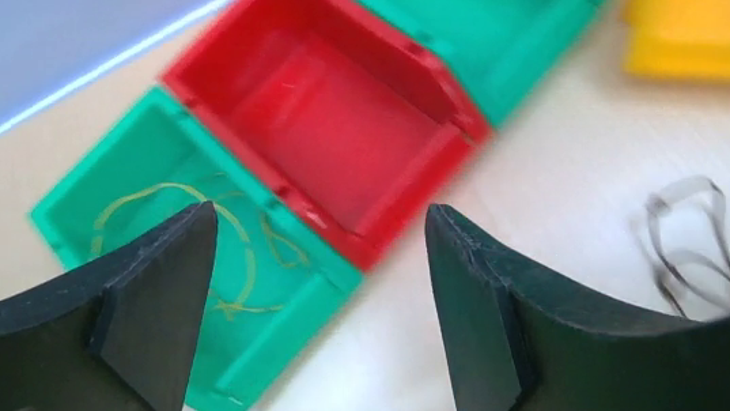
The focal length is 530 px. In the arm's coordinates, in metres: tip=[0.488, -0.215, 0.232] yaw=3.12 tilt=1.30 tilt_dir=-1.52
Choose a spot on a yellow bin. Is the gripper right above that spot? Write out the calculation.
Yellow bin: at (700, 4)
Going straight down, the gripper lands at: (416, 305)
Gap right in the image: about 0.202 m
Gap up in the image: about 0.184 m
Image right, in the arm's axes = (cos(yaw), sin(yaw)) = (cos(3.12), sin(3.12)) = (-1.000, 0.022)
Image up, in the arm's axes = (-sin(yaw), cos(yaw)) = (-0.022, -1.000)
Move = gap right * image right + gap up * image up = 0.202 * (-1.000, 0.022) + 0.184 * (-0.022, -1.000) = (-0.206, -0.180) m
Goal = tip + move = (0.488, -0.215) + (-0.206, -0.180) = (0.282, -0.395) m
Length of the move = sqrt((-0.206)^2 + (-0.180)^2) = 0.274 m
Lined up (within 0.02 m)? 0.274 >= 0.02, so no
